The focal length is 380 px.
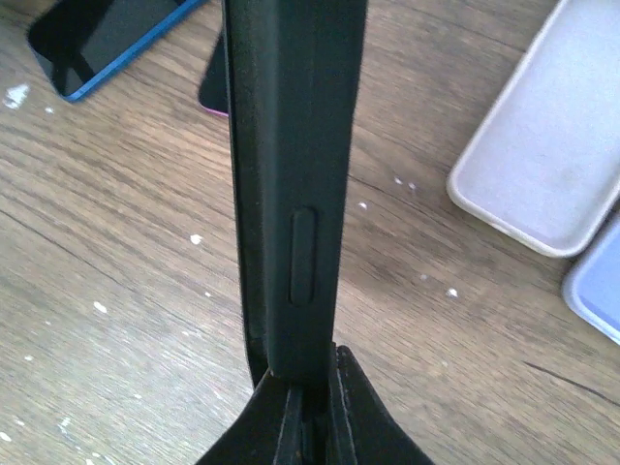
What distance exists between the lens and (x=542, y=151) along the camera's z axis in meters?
0.206

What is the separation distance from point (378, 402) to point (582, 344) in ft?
0.607

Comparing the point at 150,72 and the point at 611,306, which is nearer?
the point at 611,306

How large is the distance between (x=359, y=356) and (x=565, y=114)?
0.175m

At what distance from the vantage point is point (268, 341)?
0.068 meters

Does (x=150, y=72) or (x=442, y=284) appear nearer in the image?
(x=442, y=284)

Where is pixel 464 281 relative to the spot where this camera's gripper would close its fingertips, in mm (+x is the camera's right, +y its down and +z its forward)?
(85, -7, 114)

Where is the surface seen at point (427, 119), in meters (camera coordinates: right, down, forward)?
(0.070, -0.067, 0.222)

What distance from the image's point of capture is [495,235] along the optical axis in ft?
0.686

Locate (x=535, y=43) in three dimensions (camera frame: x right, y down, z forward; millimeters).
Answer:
(127, -106, 209)

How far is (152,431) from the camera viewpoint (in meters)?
0.228

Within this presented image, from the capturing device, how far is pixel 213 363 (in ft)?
0.742

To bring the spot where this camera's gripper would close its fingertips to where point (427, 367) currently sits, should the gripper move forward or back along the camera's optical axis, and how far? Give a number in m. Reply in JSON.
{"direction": "forward", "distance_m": 0.112}

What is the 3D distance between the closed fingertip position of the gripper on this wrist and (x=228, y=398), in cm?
15.1

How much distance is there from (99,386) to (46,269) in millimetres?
86

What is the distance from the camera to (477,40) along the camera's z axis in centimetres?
22.2

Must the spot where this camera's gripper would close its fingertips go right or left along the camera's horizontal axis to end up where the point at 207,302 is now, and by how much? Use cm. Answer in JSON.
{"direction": "left", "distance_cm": 6.3}

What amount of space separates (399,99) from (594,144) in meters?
0.108

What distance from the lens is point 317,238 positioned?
56 millimetres

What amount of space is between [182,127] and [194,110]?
0.013m

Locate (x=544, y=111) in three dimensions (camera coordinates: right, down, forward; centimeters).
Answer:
(13.1, -6.7, 20.8)

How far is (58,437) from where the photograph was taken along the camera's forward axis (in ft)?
0.777

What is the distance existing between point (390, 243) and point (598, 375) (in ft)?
0.409

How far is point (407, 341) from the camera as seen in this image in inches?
8.27

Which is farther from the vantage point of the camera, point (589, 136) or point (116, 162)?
point (116, 162)
